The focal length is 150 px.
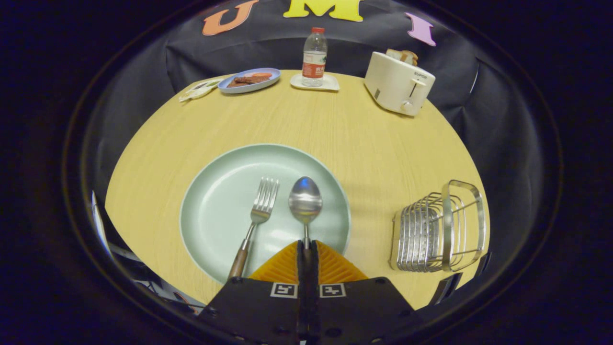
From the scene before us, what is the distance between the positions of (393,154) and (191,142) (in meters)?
0.38

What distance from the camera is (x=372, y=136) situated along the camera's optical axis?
0.27 meters

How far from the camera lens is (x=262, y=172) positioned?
19.4 centimetres

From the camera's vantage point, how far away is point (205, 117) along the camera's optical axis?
27.7 cm

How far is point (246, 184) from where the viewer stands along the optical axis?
0.18 m

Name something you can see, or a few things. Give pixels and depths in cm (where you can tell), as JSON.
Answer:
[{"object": "fork", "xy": [259, 210], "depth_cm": 16.5}, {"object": "blue plate", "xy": [250, 89], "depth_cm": 32.0}, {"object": "white toaster", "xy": [398, 84], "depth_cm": 24.1}, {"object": "metal spoon", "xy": [305, 201], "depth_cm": 16.7}, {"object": "wire cutlery holder", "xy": [438, 227]}, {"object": "pale green plate", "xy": [216, 210], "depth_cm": 15.9}]

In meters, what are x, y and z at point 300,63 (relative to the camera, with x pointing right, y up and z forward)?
(-0.047, 0.571, 0.499)

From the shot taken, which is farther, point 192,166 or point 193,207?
point 192,166

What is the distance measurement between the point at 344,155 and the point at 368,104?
0.730 feet

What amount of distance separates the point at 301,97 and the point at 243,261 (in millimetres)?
385

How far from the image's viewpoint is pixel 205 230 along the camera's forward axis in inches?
5.59

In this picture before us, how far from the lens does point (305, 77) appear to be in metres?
0.34

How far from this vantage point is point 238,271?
10.8cm

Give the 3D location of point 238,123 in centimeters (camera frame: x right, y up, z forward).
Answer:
(-14.4, 11.8, 26.4)

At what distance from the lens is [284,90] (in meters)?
0.35

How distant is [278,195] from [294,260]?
0.10 meters

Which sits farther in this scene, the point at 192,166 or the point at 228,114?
the point at 228,114
